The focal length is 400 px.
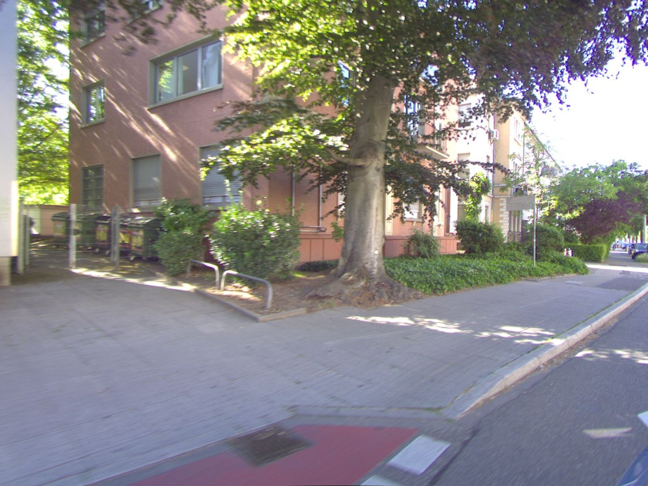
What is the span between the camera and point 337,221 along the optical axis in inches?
357

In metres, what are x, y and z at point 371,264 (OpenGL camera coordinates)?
(1.07, -0.46, -9.01)

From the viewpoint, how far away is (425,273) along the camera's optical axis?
10.2 metres

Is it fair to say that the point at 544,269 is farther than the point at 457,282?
Yes

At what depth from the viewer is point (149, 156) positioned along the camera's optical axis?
15.0 meters

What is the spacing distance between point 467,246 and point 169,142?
12330 mm

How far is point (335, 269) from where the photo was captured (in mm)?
9299

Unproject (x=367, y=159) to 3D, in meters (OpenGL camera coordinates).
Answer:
(0.94, 1.74, -8.66)

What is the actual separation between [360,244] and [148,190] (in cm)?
966

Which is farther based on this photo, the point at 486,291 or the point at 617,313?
the point at 486,291

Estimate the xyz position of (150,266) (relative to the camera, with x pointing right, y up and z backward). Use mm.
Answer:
(-4965, -648, -11806)

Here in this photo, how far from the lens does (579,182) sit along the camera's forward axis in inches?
1091

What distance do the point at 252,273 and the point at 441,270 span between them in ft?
18.8

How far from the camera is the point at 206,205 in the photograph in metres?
12.7

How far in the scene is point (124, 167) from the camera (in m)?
15.7

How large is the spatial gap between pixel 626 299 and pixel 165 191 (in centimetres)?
1402

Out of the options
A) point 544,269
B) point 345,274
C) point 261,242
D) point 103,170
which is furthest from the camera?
point 103,170

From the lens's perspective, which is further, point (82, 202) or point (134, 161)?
point (82, 202)

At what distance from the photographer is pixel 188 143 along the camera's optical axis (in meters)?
13.4

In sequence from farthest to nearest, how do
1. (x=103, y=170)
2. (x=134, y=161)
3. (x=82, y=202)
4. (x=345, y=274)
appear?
(x=82, y=202)
(x=103, y=170)
(x=134, y=161)
(x=345, y=274)

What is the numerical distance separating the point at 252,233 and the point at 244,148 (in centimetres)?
172

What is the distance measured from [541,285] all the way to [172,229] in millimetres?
10709

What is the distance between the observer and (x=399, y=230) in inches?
652
